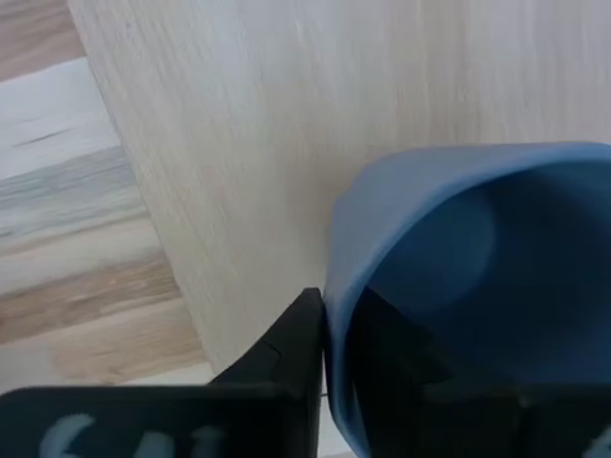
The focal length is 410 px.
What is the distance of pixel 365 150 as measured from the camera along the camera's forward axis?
17.3 cm

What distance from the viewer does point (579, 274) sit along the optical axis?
0.14 meters

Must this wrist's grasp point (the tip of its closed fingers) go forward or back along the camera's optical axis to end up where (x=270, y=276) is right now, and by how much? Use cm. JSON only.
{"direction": "forward", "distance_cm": 7.8}

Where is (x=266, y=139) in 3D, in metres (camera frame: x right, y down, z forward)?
(-0.016, -0.037, 0.171)

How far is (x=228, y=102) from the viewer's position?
16.6 centimetres

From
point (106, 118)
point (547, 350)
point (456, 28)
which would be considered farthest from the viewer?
point (106, 118)

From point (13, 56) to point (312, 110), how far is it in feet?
0.49

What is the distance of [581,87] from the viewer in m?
0.17

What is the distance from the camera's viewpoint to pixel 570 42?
0.16 m

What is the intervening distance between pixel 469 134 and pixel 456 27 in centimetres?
4.2

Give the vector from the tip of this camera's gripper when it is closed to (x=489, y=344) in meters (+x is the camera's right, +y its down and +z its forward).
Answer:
(0.061, 0.022, 0.043)

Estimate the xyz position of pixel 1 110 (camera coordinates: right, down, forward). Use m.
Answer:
(-0.150, -0.059, 0.198)

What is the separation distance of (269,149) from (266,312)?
0.246 feet

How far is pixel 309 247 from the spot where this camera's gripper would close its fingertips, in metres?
0.07

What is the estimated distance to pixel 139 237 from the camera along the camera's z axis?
0.22 metres

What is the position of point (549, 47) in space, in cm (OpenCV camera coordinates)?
(9.6, -7.2, 16.5)

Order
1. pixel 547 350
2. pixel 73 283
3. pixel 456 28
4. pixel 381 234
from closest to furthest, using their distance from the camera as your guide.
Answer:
pixel 381 234
pixel 547 350
pixel 456 28
pixel 73 283

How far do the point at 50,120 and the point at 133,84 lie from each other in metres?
0.07

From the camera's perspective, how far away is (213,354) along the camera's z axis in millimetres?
197

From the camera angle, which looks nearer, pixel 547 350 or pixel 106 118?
pixel 547 350

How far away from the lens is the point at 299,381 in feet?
0.20

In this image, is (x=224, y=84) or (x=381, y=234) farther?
(x=224, y=84)

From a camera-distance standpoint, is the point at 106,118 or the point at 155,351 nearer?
the point at 106,118

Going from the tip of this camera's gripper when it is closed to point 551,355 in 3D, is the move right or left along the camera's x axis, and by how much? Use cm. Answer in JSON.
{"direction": "right", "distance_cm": 7.6}

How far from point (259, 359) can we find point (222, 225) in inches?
4.72

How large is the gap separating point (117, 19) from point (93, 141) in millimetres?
70

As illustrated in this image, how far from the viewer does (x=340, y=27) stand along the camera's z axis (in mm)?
160
